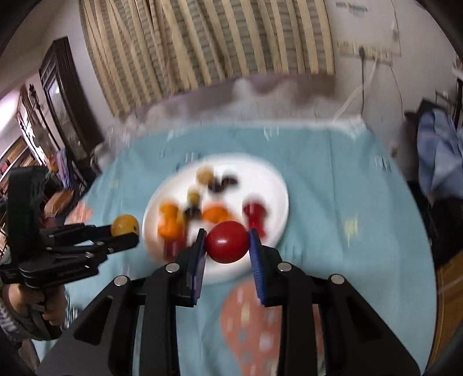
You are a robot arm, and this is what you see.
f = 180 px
Operator: From the camera's point of view, does the white plate @ column 259, row 179 need to move closer or farther to get to the red cherry tomato @ column 227, row 242? Return JSON.
Robot: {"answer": "closer"}
Operator: If the gripper fingers can only open to 10 mm, is the red cherry tomato @ column 227, row 242 narrow enough to fit between them? Return JSON.
Robot: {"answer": false}
Operator: In image coordinates, must the white plate @ column 259, row 179 move up or down to reach the red cherry tomato @ column 227, row 242? Return JSON.
Robot: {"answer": "down"}
